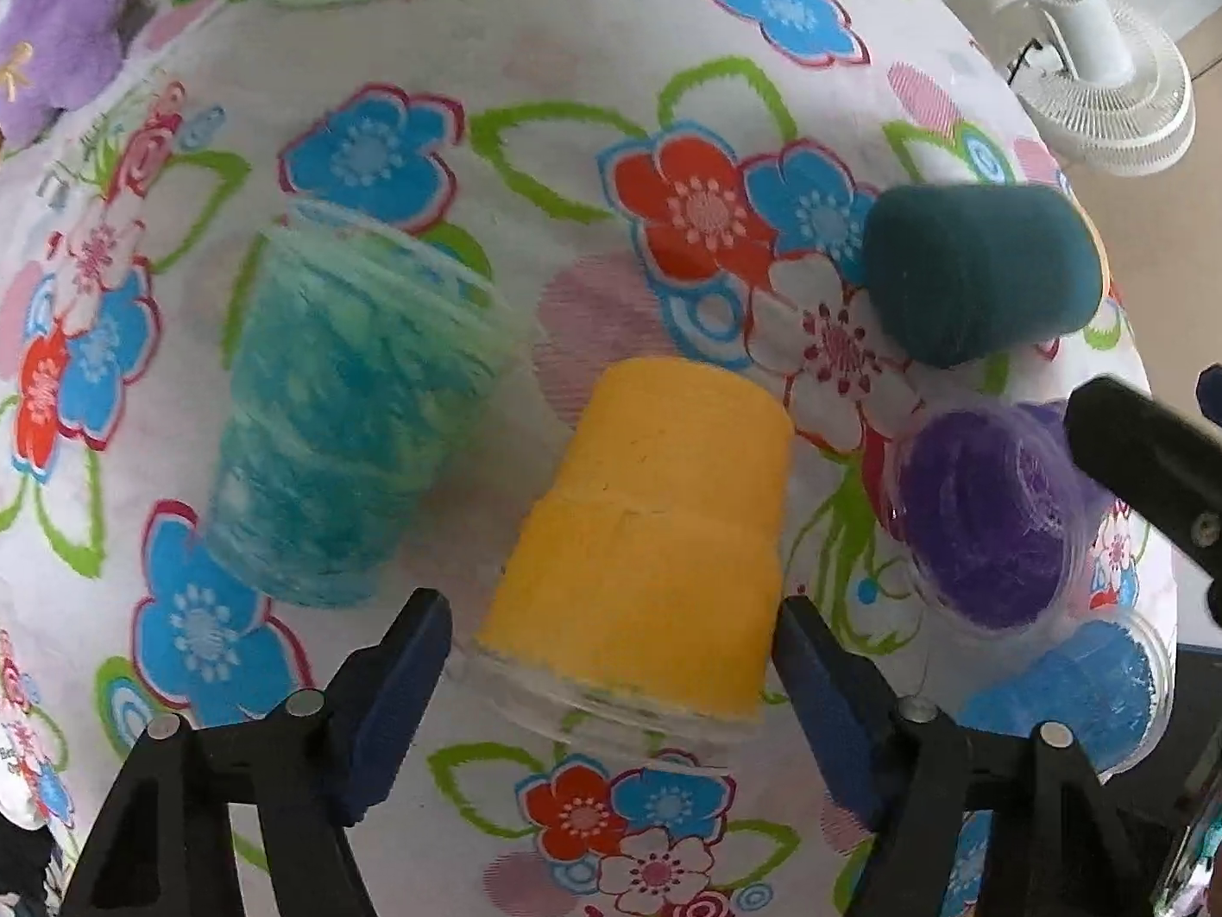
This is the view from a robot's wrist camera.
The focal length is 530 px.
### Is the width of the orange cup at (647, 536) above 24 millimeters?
Yes

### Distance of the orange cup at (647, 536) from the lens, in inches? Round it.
Roughly 4 inches.

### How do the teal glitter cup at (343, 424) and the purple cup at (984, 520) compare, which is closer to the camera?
It looks like the teal glitter cup is nearer.

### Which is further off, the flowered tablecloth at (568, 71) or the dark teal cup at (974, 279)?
Looks like the flowered tablecloth.

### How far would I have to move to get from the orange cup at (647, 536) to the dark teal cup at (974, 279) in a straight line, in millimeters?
Roughly 127 millimeters.

